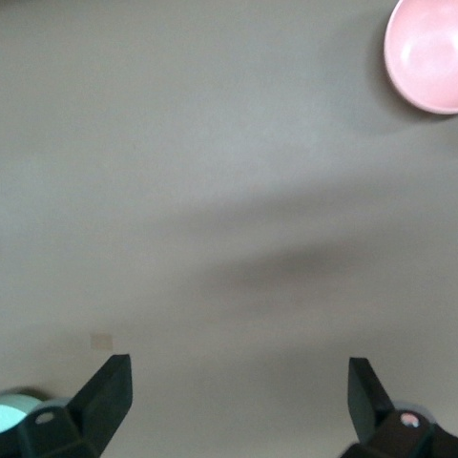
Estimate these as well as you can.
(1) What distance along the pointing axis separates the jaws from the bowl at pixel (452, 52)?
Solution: roughly 0.26 metres
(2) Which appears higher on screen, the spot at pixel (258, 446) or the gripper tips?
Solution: the gripper tips
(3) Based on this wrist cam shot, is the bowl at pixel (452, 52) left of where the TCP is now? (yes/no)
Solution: no
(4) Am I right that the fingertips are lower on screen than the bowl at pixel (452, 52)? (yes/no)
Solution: yes
